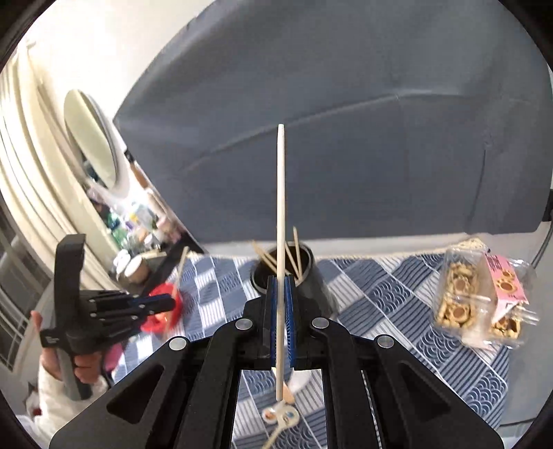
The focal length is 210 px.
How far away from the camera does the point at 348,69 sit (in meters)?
0.243

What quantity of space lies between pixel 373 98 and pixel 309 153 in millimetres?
159

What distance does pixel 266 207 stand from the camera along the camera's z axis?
1.750 feet

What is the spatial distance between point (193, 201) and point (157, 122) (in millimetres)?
282

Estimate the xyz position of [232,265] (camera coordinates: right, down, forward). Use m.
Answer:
(-0.134, 0.108, 0.638)

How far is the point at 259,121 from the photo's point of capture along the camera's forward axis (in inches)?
14.60

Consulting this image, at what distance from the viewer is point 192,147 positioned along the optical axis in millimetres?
481

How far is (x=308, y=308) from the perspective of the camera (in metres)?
0.093

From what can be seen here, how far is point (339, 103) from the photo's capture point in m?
0.289

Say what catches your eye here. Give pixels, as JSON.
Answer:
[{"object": "paler chopstick", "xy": [281, 242]}]

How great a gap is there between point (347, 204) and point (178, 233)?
66.2cm

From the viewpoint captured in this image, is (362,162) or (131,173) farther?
(131,173)

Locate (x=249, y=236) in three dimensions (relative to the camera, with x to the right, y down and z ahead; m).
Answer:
(-0.083, 0.020, 0.661)

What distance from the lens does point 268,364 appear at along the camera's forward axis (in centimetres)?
6.6

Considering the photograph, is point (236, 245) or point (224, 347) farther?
point (236, 245)

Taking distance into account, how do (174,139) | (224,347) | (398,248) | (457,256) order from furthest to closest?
(174,139)
(398,248)
(457,256)
(224,347)

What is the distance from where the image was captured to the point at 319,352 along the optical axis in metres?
0.068

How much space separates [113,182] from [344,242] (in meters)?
1.036
